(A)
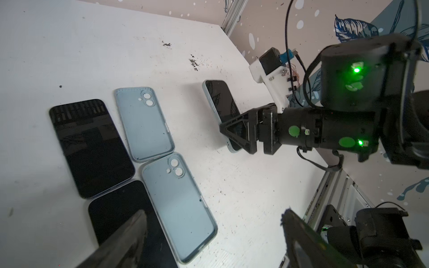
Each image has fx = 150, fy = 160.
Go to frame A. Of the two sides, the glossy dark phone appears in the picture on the left.
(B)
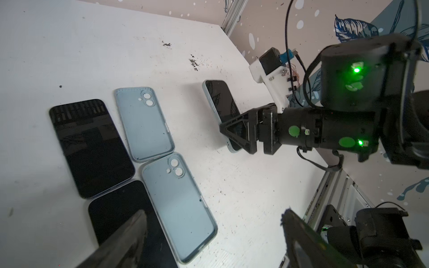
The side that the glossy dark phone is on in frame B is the left.
